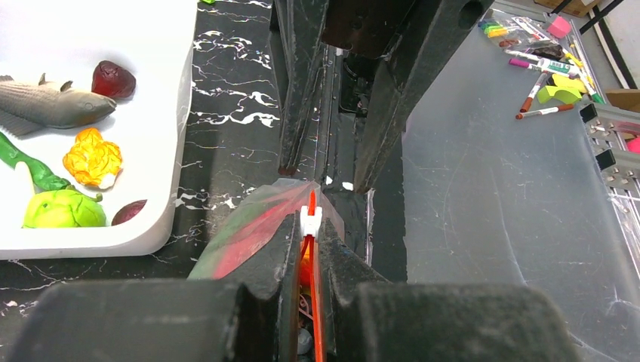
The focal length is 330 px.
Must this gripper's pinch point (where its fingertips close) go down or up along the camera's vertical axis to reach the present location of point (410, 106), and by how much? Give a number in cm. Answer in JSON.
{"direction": "up", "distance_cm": 5.0}

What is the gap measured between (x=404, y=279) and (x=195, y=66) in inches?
17.39

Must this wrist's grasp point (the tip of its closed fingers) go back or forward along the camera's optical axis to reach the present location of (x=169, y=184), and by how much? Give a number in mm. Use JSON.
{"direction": "forward", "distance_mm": 120}

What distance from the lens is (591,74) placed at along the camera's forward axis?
719mm

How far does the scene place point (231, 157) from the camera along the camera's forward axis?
45.2 cm

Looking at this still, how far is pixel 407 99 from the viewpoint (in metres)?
0.128

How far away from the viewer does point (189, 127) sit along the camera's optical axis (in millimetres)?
461

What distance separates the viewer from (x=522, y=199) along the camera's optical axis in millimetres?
523

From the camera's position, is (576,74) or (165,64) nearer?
(165,64)

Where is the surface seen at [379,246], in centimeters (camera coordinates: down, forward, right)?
(8.3, 43.7, 8.7)

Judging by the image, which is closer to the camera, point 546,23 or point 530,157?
point 530,157

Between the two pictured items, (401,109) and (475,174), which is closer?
(401,109)

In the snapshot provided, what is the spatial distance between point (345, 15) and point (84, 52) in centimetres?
43.4

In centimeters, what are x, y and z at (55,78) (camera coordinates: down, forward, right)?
(-14.4, 43.9, -35.2)

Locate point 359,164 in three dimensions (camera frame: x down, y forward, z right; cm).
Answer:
(-0.9, 15.6, 2.2)

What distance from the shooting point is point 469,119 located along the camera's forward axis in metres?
0.577

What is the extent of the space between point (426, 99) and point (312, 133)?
23.0 centimetres

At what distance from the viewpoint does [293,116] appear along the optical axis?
12.8 cm

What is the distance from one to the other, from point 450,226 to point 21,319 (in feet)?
1.716

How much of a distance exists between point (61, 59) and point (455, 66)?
25.59 inches

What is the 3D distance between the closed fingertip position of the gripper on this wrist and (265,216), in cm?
28.1

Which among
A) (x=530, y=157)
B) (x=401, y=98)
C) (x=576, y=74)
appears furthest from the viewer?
(x=576, y=74)

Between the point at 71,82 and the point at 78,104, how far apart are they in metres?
0.035

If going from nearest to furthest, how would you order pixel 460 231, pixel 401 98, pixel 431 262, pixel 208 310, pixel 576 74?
1. pixel 208 310
2. pixel 401 98
3. pixel 431 262
4. pixel 460 231
5. pixel 576 74

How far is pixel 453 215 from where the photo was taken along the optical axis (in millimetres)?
484

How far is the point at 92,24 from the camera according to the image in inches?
15.67

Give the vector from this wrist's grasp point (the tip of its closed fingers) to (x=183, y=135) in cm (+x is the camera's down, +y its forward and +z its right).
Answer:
(-7.2, 20.5, -14.0)
